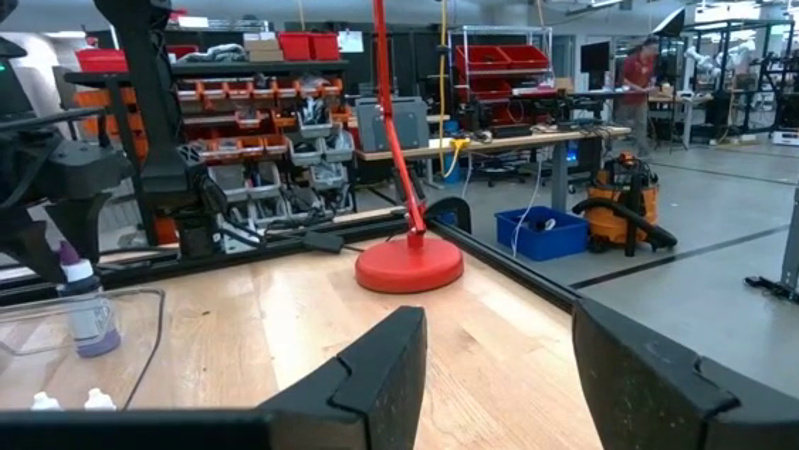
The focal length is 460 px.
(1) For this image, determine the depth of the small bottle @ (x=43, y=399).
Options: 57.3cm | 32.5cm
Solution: 32.5cm
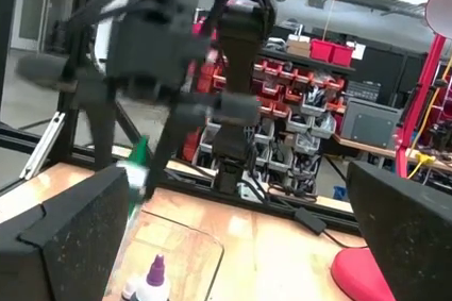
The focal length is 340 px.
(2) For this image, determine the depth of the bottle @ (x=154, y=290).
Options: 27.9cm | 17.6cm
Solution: 27.9cm
